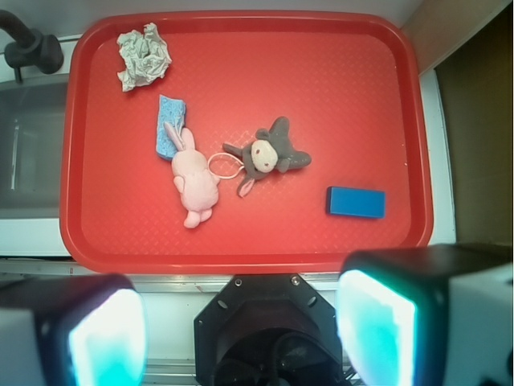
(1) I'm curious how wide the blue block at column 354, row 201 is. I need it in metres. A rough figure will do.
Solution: 0.03 m
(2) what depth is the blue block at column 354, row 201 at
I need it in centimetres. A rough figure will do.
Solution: 29 cm
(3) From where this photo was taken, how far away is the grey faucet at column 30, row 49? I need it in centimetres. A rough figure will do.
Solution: 29 cm
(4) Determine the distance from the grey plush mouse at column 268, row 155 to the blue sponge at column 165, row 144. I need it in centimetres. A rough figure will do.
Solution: 12 cm
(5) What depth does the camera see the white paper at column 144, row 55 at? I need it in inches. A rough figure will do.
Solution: 12 in
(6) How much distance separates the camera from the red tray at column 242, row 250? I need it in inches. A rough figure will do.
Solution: 12 in
